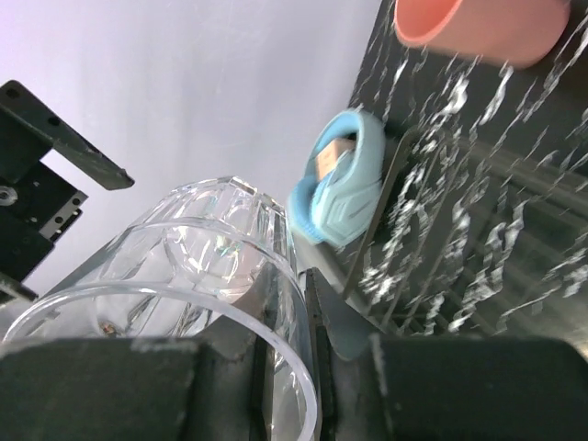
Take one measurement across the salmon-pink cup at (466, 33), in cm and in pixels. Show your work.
Actual size ≈ 14.1 cm
Edge pixels: (397, 33), (561, 33)
Size in pixels = 561 - 397 = 164 px
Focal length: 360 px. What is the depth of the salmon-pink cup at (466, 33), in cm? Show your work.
Distance from the camera = focal length * actual size / size in pixels = 360 * 14.1 / 164 = 31.0 cm
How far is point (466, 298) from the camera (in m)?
0.380
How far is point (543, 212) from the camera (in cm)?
31.3
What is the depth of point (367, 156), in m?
0.473
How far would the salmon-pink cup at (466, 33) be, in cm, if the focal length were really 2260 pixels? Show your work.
Distance from the camera = focal length * actual size / size in pixels = 2260 * 14.1 / 164 = 194.3 cm
